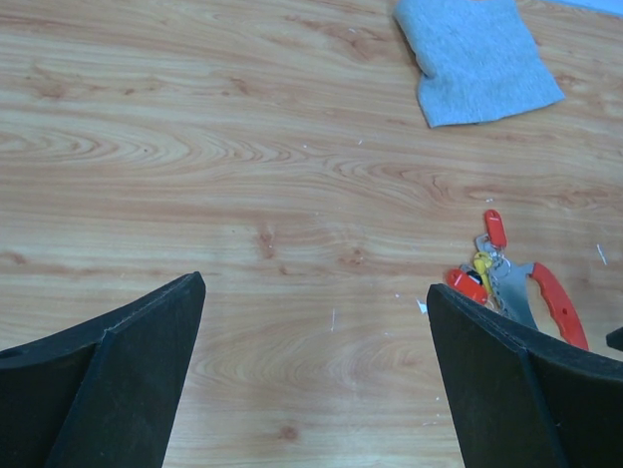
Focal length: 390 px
- Which one's nearer, pixel (34, 86) or pixel (509, 37)? Reply in plain English.
- For pixel (34, 86) versus pixel (509, 37), closer to the camera is pixel (34, 86).
- From where this photo was taken, how far away is pixel (561, 299)? Reply in plain English.
- The depth of pixel (561, 299) is 41.9 cm.
- Is it the case that pixel (356, 223) lies farther from the camera than pixel (511, 163)? True or false?
- false
- What is the distance between the camera and pixel (10, 78)? Reply in plain English.
- The depth of pixel (10, 78) is 37.6 cm.
